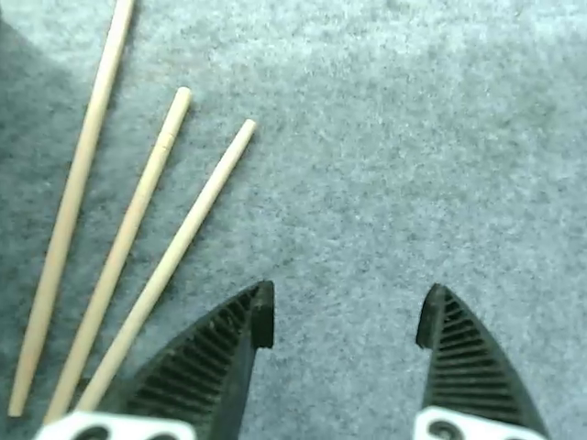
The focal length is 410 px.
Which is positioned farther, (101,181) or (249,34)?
(249,34)

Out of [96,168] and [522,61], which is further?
[522,61]

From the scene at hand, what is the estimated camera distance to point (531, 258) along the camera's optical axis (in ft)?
0.569

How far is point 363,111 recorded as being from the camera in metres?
0.176

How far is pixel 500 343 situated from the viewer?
6.41 inches

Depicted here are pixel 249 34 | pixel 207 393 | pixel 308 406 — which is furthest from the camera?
pixel 249 34

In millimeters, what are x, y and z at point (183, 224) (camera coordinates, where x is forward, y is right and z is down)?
(146, -41, 1)

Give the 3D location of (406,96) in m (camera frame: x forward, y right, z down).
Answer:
(0.182, 0.047, -0.055)

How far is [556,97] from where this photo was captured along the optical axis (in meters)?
0.196

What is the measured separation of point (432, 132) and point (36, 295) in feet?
0.535

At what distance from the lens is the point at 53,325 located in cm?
13.7

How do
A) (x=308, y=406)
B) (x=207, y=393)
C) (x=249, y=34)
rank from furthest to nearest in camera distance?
(x=249, y=34) → (x=308, y=406) → (x=207, y=393)

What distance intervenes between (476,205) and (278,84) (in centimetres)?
9.7

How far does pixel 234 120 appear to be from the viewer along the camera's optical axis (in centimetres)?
16.5

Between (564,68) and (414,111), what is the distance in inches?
3.37

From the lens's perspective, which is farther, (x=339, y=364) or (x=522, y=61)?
(x=522, y=61)

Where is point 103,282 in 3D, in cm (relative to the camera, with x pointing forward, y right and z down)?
(14.0, -6.6, 2.1)

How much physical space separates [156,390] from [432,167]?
138 millimetres

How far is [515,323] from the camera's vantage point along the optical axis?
0.543ft

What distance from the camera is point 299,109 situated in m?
0.171

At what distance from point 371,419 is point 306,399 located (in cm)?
2.4

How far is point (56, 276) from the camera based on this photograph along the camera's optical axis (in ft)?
0.453

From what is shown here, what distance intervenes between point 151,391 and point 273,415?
7.0cm
